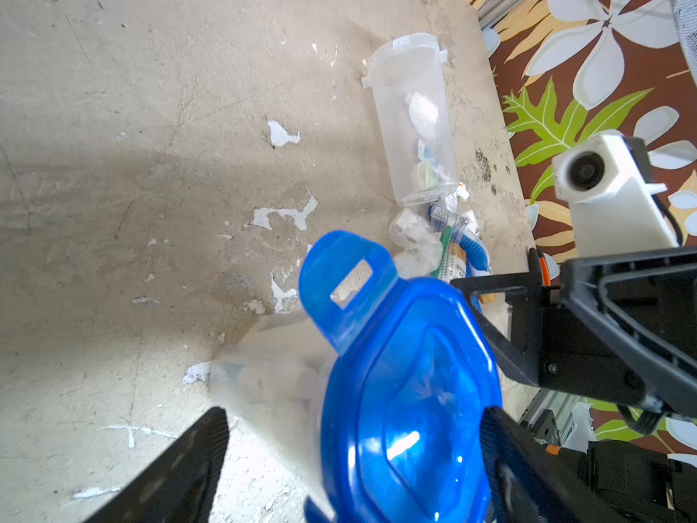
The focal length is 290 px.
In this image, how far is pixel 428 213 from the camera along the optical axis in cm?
36.1

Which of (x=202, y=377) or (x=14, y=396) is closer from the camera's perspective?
(x=14, y=396)

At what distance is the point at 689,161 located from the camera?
0.460 m

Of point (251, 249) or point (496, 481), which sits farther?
point (251, 249)

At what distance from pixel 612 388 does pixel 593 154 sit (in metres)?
0.114

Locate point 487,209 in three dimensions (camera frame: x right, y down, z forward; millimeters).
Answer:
(230, -80, 478)

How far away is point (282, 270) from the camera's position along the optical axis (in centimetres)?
23.2

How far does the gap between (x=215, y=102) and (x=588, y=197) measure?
0.247 m

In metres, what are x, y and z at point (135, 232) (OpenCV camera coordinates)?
(-0.125, -0.016, 0.177)

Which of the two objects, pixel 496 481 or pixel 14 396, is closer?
pixel 496 481

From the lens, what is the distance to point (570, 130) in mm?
577

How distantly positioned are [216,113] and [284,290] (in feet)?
0.435

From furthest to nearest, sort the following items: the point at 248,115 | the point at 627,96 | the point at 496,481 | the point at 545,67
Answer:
the point at 545,67
the point at 627,96
the point at 248,115
the point at 496,481

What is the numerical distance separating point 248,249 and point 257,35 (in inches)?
6.98

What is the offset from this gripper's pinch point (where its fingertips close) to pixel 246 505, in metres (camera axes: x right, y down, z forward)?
(-0.068, 0.095, 0.094)

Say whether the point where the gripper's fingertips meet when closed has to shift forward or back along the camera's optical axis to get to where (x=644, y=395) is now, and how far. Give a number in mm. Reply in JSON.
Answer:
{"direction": "forward", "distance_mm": 33}

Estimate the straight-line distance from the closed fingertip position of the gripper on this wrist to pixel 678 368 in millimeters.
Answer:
115

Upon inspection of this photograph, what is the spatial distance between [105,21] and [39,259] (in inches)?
5.61

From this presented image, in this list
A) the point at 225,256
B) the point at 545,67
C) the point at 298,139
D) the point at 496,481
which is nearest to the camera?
the point at 496,481

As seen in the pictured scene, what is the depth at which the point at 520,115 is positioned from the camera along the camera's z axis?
644 millimetres

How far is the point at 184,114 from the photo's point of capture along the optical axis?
20.5cm

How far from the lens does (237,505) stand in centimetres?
18.6

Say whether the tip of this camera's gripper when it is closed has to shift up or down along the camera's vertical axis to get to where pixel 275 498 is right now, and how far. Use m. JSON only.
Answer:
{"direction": "down", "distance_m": 0.100}

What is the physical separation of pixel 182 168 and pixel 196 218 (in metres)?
0.032

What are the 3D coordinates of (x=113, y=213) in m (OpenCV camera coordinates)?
(-0.134, -0.025, 0.172)

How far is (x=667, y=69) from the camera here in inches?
18.38

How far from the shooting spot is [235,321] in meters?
0.204
